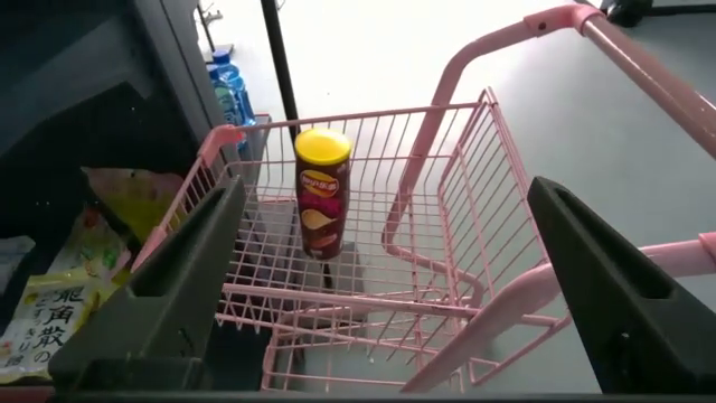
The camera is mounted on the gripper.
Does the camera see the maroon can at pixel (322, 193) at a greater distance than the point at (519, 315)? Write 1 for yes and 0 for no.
1
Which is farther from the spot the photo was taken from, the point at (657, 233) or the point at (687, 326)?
the point at (657, 233)
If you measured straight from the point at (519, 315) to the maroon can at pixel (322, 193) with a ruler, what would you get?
27.5 cm
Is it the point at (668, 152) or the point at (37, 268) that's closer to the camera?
the point at (37, 268)
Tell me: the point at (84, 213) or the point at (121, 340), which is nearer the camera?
the point at (121, 340)
